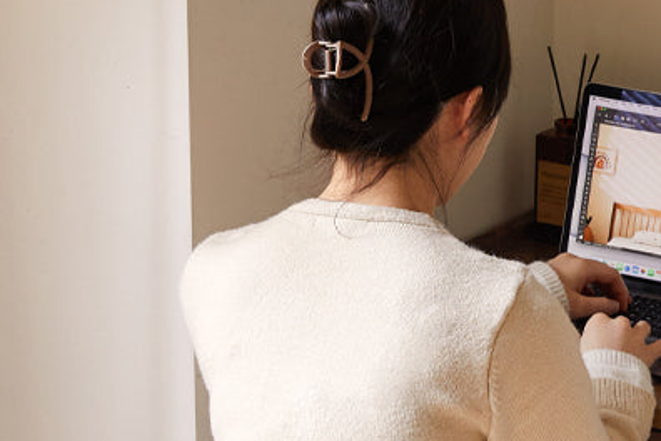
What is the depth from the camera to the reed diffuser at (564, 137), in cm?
466.5
